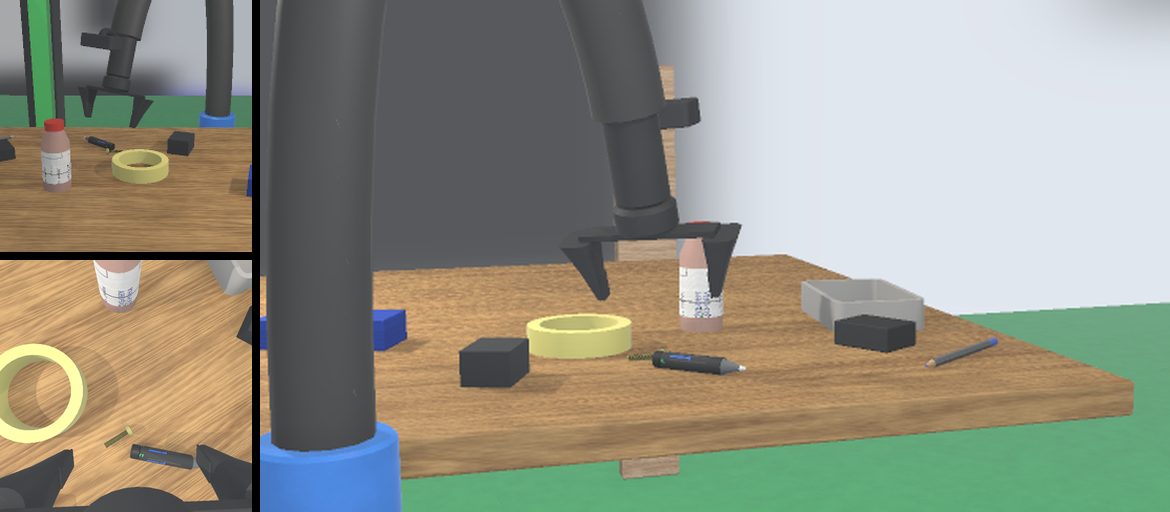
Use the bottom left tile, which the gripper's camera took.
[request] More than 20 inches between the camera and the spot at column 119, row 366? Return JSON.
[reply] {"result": false}
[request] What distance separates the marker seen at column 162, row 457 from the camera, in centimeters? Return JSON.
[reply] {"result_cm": 18.5}
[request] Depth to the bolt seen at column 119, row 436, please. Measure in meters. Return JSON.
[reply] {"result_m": 0.194}
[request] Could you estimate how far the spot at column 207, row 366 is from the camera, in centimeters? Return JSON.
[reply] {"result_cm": 21.3}
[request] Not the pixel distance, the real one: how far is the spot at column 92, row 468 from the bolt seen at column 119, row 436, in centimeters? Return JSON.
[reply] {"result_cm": 4.7}
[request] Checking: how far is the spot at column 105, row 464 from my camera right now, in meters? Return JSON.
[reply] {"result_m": 0.198}
